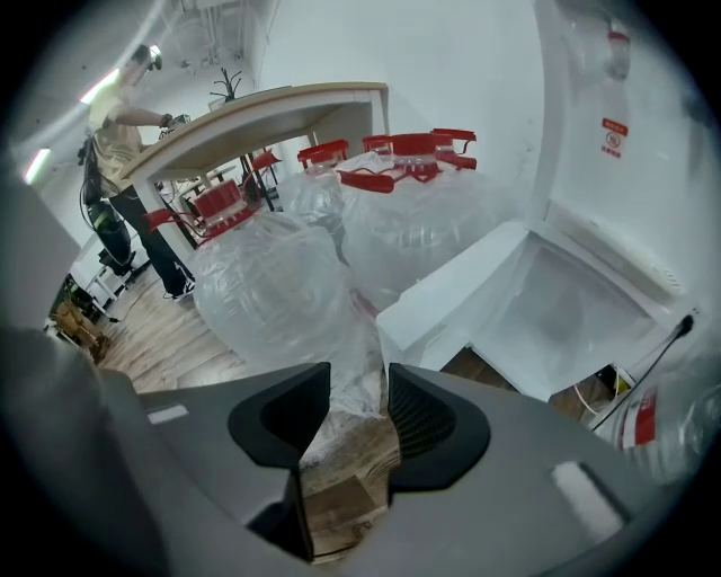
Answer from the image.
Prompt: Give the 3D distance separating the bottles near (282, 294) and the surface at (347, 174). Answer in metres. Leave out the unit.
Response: 0.183

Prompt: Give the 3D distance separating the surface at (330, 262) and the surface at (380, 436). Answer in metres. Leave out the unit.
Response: 0.429

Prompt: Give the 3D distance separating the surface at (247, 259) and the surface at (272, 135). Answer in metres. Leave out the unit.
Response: 1.593

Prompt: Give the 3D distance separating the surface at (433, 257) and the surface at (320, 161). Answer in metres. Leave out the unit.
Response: 0.289

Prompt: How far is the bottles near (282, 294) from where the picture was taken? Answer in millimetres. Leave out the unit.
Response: 213

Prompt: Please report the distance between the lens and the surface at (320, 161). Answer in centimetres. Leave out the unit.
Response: 29.8

